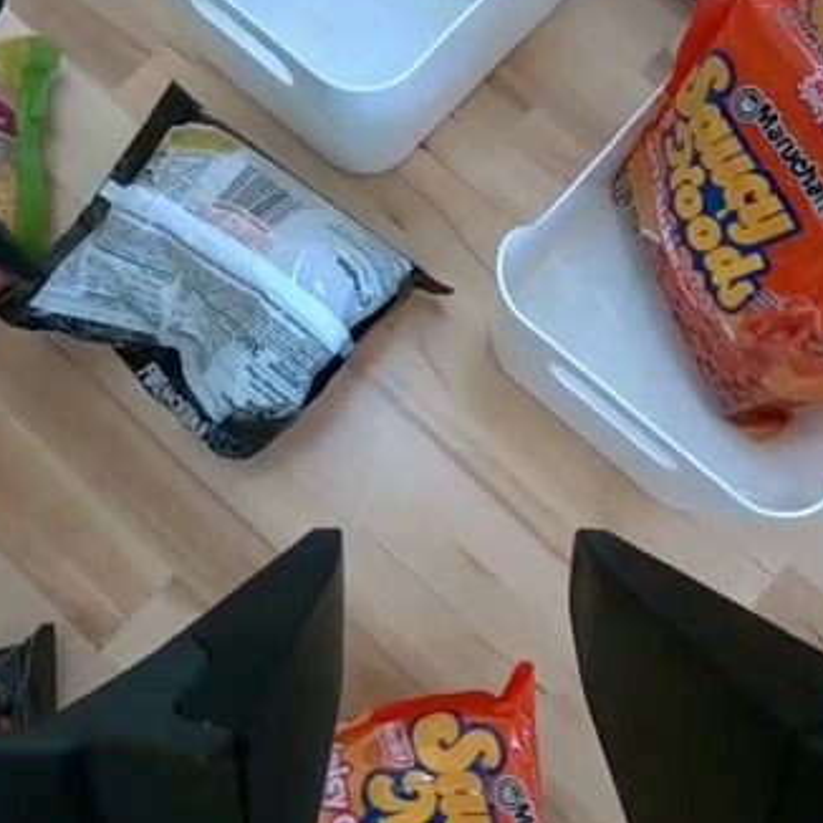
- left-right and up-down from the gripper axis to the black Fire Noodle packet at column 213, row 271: 7.6 cm to the left, 0.2 cm up
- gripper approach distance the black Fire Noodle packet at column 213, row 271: 22.0 cm
